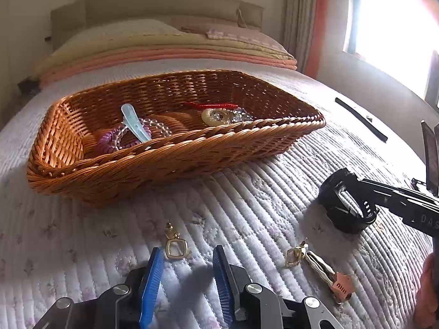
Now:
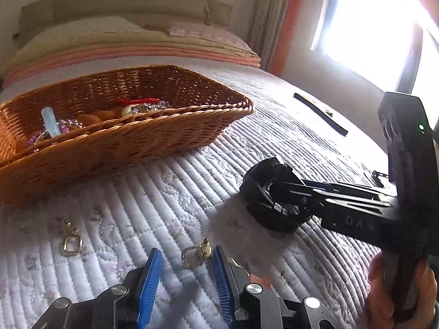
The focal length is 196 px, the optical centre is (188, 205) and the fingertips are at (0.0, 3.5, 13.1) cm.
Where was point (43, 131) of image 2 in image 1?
[122, 129]
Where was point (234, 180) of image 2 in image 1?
[310, 187]
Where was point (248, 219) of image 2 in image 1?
[327, 223]
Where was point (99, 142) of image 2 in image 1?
[202, 150]
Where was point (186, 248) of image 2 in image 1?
[288, 250]
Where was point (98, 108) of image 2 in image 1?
[169, 109]
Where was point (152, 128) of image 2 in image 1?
[249, 139]
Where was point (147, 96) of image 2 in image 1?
[216, 100]
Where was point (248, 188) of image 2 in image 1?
[327, 195]
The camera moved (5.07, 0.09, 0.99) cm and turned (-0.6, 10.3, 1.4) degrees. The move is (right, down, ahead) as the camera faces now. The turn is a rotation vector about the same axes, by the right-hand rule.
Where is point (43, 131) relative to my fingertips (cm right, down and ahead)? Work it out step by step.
Same point in image 1: (122, 129)
Lens distortion: too large to triangulate
Estimated depth ≈ 15.0 cm
Right of the camera ≈ -14.9 cm
Down from the camera ≈ -7.6 cm
From the fingertips = (right, down, depth) - fingertips = (-14.9, -7.6, 15.0) - (0.0, 3.5, 13.1) = (-14.9, -11.1, 1.9) cm
Would the fingertips close on that exact spot? no
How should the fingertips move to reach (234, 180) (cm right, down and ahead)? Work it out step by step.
Same point in image 1: (310, 187)
Lens distortion: too large to triangulate
Estimated depth ≈ 19.0 cm
Right of the camera = (x - centre x) × depth / focal length = (234 - 188) × 19.0 / 196 = 4.5 cm
Down from the camera = (y - centre y) × depth / focal length = (180 - 205) × 19.0 / 196 = -2.4 cm
From the fingertips = (right, down, depth) - fingertips = (4.5, -2.4, 19.0) - (0.0, 3.5, 13.1) = (4.5, -5.9, 5.9) cm
Would the fingertips close on that exact spot? no
